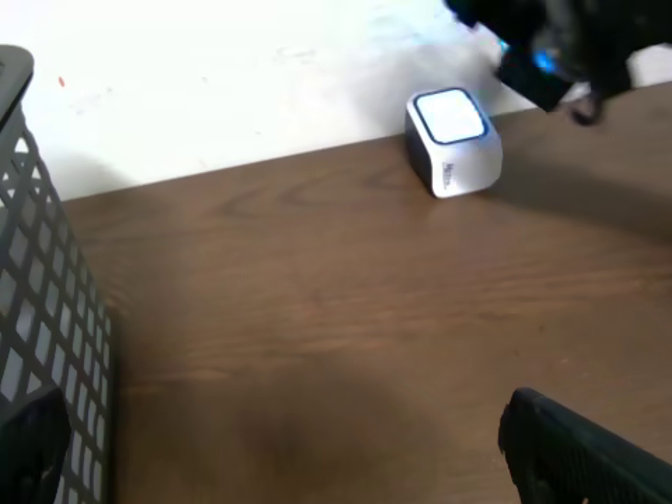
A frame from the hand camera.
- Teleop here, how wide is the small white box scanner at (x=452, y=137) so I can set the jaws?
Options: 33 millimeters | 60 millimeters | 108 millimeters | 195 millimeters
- 108 millimeters
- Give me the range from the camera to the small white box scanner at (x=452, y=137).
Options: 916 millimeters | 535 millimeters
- 535 millimeters
